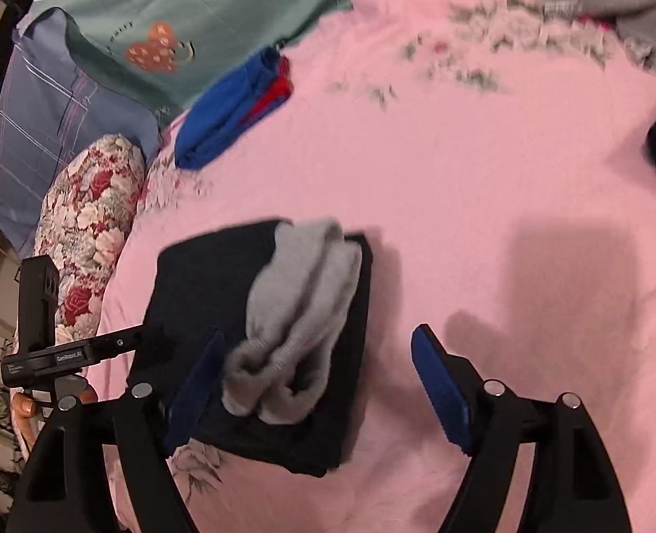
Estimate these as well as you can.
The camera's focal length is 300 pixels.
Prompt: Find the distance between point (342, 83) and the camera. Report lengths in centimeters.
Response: 31.8 centimeters.

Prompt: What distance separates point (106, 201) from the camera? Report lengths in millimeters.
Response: 496 millimeters.

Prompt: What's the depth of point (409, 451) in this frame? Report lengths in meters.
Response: 0.126 meters.

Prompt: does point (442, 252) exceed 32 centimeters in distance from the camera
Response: No.

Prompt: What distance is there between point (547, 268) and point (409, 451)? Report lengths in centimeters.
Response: 12.2 centimeters.

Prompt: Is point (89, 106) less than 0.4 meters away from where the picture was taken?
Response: No.

